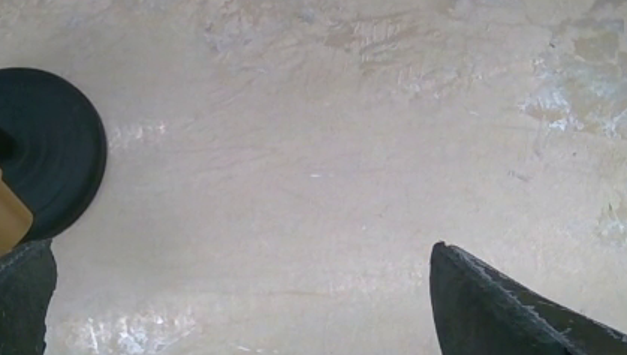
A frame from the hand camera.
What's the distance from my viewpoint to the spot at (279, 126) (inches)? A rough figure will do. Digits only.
15

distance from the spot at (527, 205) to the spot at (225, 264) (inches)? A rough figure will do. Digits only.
7

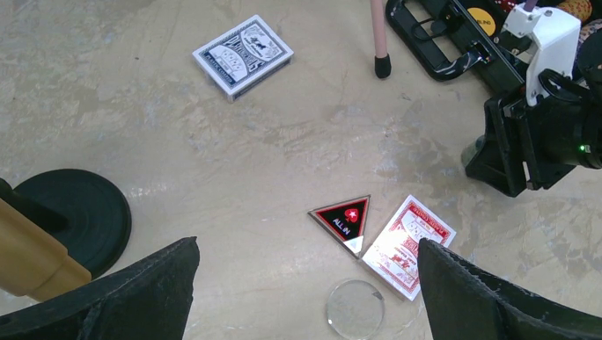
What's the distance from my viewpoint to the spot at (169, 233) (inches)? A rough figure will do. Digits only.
15

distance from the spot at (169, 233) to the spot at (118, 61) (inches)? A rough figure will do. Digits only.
8

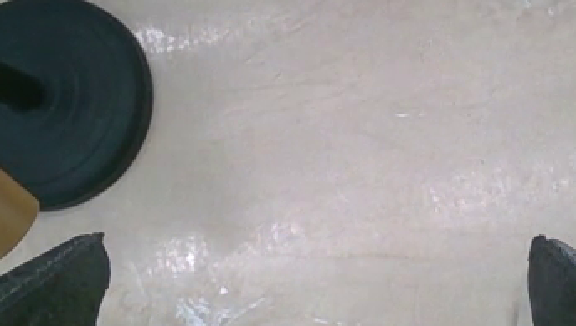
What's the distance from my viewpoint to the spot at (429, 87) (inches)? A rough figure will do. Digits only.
14

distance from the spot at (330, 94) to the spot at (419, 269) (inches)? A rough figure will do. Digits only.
4

